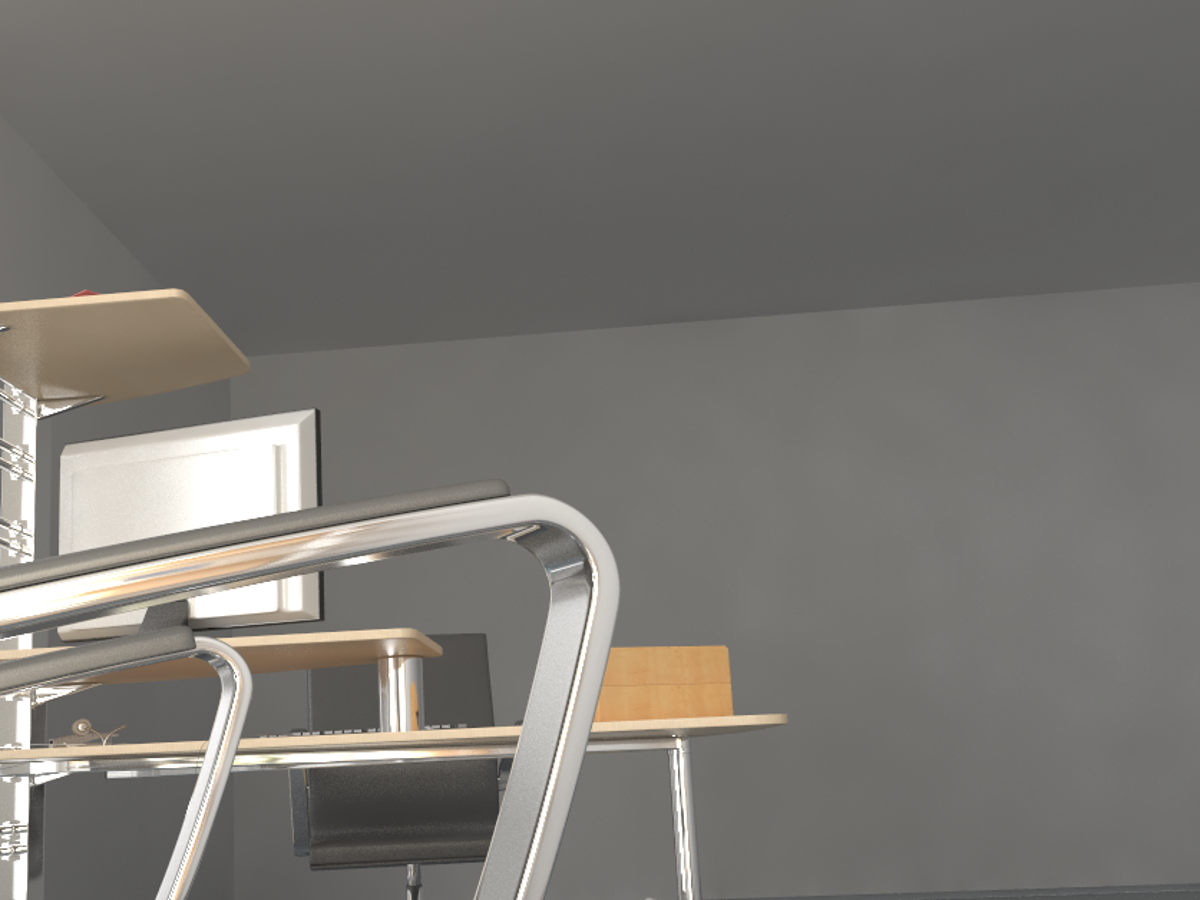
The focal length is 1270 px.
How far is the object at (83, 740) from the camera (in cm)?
246.6
